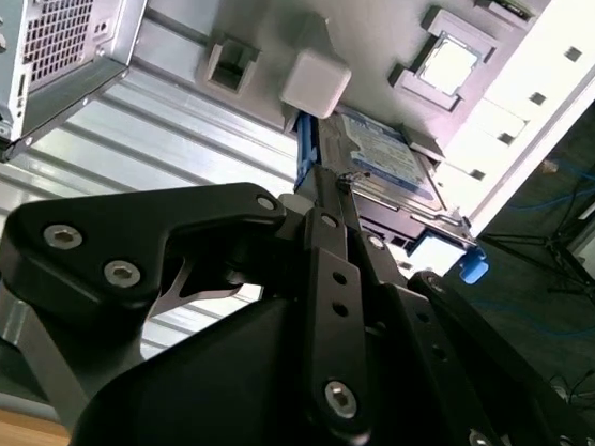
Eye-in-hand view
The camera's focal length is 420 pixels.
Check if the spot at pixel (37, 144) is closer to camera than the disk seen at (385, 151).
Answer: No.
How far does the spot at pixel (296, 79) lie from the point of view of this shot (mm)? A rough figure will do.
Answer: 202 mm.
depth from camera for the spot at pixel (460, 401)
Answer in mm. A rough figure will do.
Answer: 73 mm.
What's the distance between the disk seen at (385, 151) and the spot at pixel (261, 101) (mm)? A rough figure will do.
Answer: 118 mm.
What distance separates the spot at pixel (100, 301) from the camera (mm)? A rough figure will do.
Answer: 67 mm.
